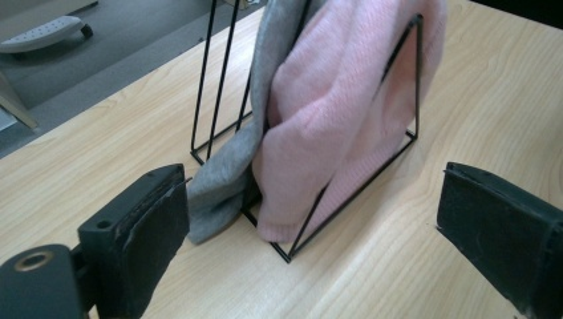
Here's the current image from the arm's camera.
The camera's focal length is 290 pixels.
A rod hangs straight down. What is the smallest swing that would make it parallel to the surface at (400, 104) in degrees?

8

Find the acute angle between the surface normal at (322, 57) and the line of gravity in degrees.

51

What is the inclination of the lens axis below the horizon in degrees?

56

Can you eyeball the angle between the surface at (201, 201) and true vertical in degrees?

8

